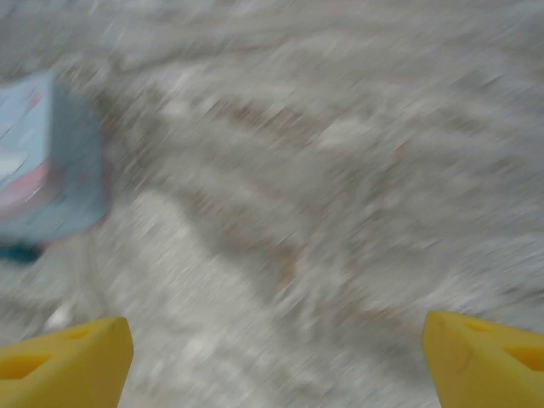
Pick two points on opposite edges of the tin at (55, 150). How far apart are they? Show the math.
Actual size ~ 14.4 cm
Endpoints: (55, 78), (55, 239)
Apparent size = 239 - 78 = 161 px
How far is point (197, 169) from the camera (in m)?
0.306
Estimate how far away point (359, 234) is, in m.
0.248
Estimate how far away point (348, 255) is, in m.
0.244
